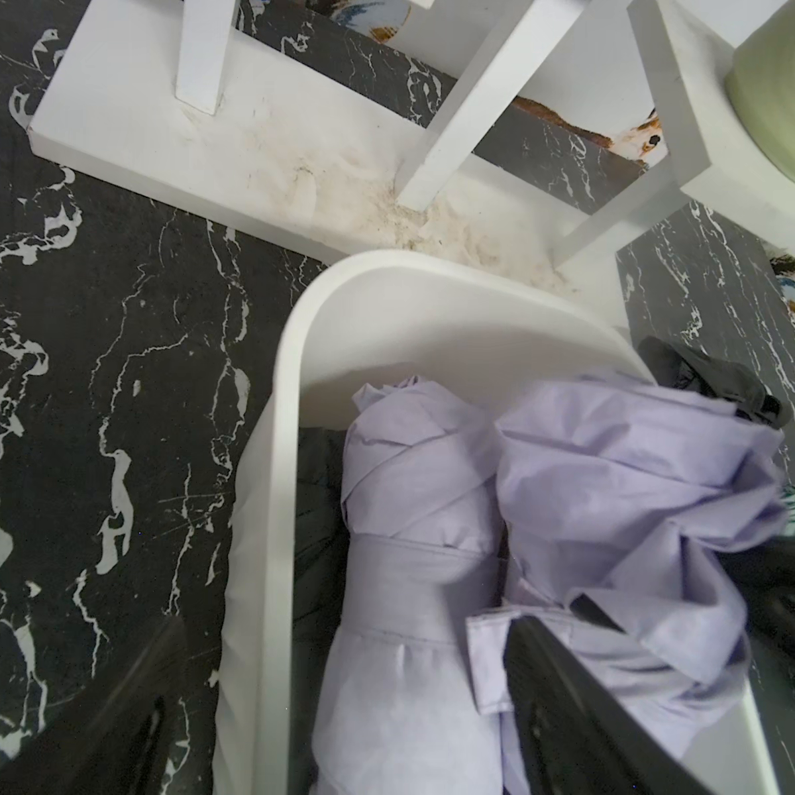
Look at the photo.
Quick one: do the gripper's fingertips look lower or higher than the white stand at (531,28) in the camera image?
lower

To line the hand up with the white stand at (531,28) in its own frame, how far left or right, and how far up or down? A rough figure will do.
9 centimetres right, then 14 centimetres up

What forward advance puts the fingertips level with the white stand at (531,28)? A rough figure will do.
21 centimetres

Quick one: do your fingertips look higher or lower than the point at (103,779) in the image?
higher

